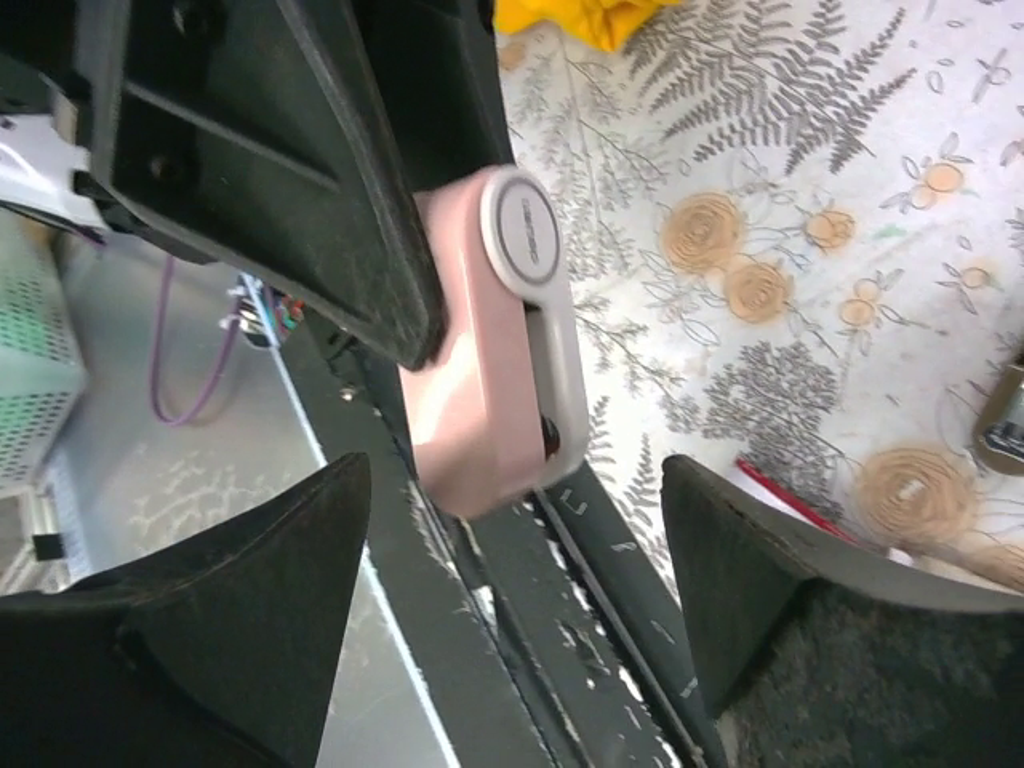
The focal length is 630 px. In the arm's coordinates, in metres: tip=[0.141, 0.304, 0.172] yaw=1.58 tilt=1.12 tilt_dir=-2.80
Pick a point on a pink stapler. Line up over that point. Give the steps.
Pink stapler: at (496, 408)
Spot straight below the gripper: (514, 469)
Error right in the image ≈ 0.017 m (measured parallel to the ground, though from here the point appears left of the landing spot)
Error up in the image ≈ 0.010 m
Image right, in the arm's axes = (cos(yaw), sin(yaw)) = (cos(1.58), sin(1.58)) = (-0.009, 1.000)
Image up, in the arm's axes = (-sin(yaw), cos(yaw)) = (-1.000, -0.009)
Move = error right × image right + error up × image up = 0.017 × (-0.009, 1.000) + 0.010 × (-1.000, -0.009) = (-0.010, 0.017) m
New position = tip + move = (0.141, 0.304) + (-0.010, 0.017) = (0.131, 0.321) m
Length of the move = √((-0.010)² + 0.017²) = 0.01972 m
Lined up before moving (within 0.02 m)? 0.01972 < 0.02, so yes
